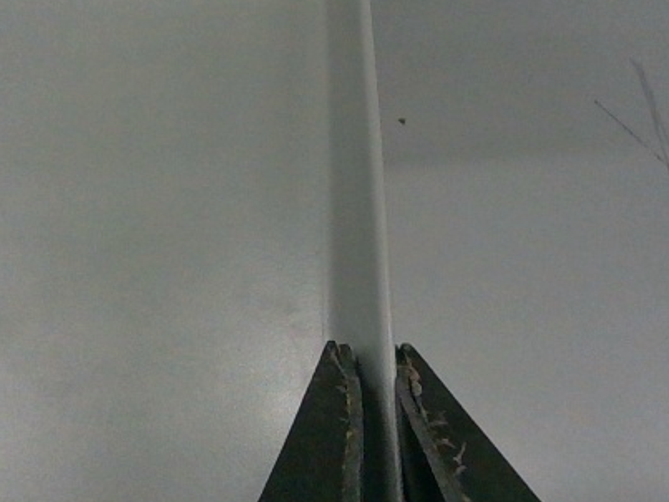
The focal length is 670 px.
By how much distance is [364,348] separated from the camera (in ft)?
0.308

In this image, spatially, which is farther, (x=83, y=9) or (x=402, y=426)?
(x=83, y=9)

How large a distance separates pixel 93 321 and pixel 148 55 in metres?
0.057

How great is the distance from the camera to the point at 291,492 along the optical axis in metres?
0.069

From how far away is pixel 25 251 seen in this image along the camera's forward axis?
0.379 ft

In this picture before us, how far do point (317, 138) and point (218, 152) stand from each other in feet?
0.063

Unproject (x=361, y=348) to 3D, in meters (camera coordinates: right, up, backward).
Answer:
(0.004, -0.013, -0.093)

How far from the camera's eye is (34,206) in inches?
4.70

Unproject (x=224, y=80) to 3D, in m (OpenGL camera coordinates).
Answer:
(-0.022, 0.035, -0.132)

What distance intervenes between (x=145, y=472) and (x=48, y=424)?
17 mm

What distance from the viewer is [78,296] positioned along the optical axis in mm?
113

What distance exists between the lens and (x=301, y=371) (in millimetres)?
106

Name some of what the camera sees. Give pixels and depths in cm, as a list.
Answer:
- tray [55,216]: 11.9 cm

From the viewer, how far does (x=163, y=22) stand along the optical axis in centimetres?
13.7

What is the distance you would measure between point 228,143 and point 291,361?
0.045 m

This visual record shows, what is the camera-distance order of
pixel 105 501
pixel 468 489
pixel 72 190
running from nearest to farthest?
pixel 468 489 → pixel 105 501 → pixel 72 190

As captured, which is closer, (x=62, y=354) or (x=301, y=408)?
(x=301, y=408)

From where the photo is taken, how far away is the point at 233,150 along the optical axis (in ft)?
0.411
